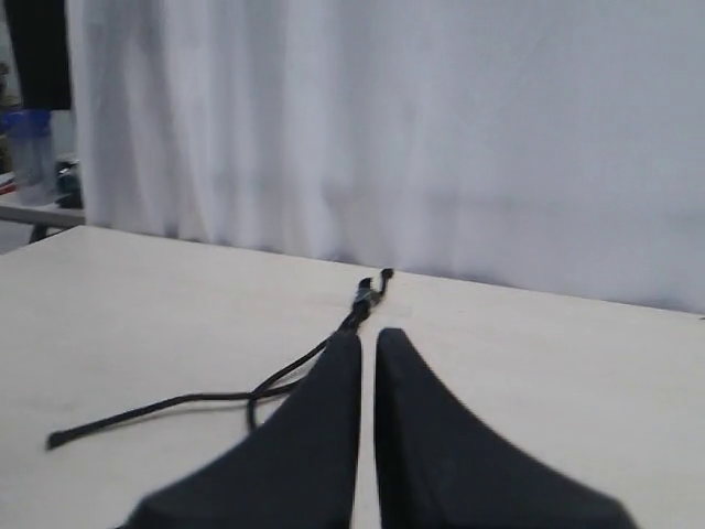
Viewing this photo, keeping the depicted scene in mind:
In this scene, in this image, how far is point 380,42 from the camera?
669 millimetres

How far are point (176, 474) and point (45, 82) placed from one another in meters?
1.071

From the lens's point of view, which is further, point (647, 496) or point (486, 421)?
point (486, 421)

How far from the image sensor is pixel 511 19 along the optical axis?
0.613 meters

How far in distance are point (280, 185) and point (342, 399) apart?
73.1cm

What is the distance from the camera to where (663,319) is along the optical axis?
64.5 cm

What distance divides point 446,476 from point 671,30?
25.23 inches

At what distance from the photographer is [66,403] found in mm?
505

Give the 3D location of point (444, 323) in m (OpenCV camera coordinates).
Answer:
(0.110, 0.094, 0.640)

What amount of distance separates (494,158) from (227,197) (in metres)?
0.408

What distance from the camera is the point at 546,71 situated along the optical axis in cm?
61.8

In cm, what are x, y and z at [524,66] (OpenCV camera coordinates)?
(19.9, -20.2, 62.5)

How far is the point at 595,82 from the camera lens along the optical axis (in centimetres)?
60.3

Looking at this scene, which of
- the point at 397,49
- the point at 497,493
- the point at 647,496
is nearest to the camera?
the point at 497,493

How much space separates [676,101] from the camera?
0.579 metres

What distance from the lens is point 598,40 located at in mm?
589

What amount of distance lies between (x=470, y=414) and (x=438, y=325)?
0.566 metres

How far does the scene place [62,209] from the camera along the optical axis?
1126 millimetres

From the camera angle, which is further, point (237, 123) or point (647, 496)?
point (237, 123)

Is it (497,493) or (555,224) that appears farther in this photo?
(555,224)

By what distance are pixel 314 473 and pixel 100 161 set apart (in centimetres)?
96.3

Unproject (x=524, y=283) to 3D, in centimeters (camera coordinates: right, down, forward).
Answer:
(23.2, 5.3, 72.8)

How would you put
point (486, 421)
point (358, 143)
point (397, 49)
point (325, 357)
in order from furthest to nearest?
point (358, 143) → point (397, 49) → point (486, 421) → point (325, 357)
